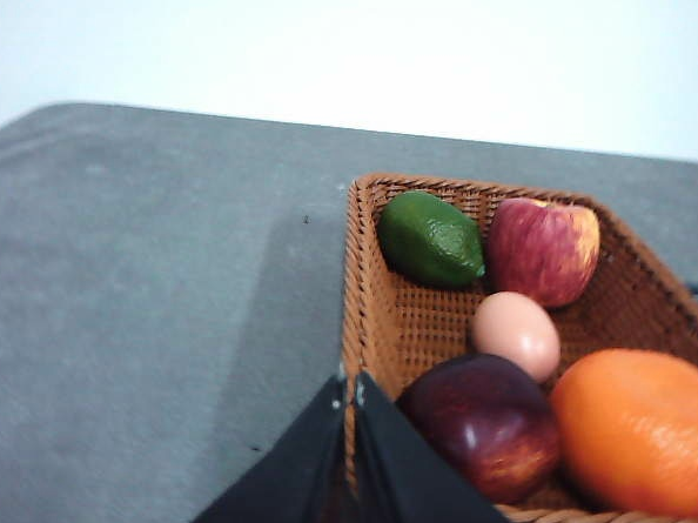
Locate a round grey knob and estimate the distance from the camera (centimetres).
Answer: I can't find the round grey knob in this picture.
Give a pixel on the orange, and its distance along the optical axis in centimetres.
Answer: (641, 433), 21 cm
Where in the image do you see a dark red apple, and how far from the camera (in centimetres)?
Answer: (485, 423), 20 cm
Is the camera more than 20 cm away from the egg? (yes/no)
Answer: Yes
